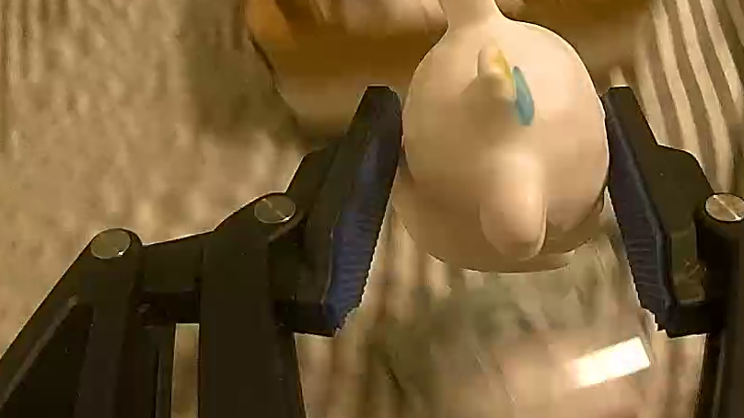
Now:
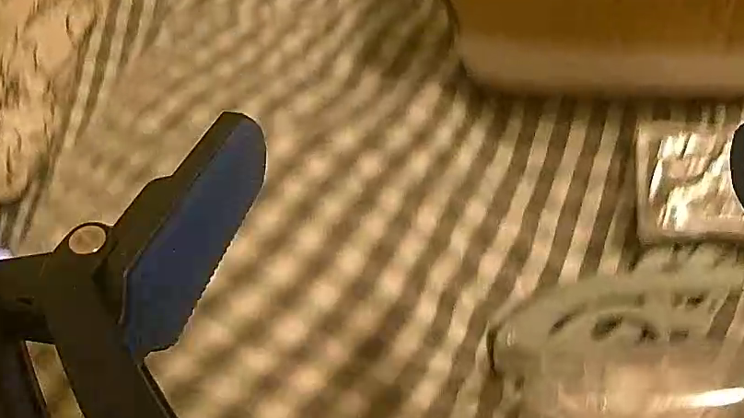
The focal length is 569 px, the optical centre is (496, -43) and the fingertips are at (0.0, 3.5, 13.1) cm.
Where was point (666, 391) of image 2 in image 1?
[563, 374]
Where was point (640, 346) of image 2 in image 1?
[525, 341]
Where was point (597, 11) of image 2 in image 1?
[403, 41]
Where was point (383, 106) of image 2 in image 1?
[227, 168]
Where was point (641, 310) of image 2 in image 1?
[515, 309]
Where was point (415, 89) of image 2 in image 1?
[252, 146]
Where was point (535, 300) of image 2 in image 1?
[418, 320]
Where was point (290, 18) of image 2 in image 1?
[127, 98]
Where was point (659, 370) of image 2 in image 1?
[549, 357]
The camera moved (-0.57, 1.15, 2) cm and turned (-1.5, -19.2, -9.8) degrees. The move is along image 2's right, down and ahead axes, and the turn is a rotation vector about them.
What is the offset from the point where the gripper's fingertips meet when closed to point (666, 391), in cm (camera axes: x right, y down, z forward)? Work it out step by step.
Match in image 1: (563, 374)
Lens distortion: too large to triangulate
Depth by eye: about 16.4 cm
Right of the camera: about 6.5 cm
Down from the camera: about 16.7 cm
Offset = (right, down, depth) - fingertips = (6.5, 16.7, 16.4) - (0.0, 3.5, 13.1) = (6.5, 13.2, 3.3) cm
Between the fingers? no
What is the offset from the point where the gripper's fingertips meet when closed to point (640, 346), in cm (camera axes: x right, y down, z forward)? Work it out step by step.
Match in image 1: (525, 341)
Lens distortion: too large to triangulate
Depth by eye: about 19.1 cm
Right of the camera: about 6.0 cm
Down from the camera: about 16.2 cm
Offset = (right, down, depth) - fingertips = (6.0, 16.2, 19.1) - (0.0, 3.5, 13.1) = (6.0, 12.7, 6.0) cm
Between the fingers? no
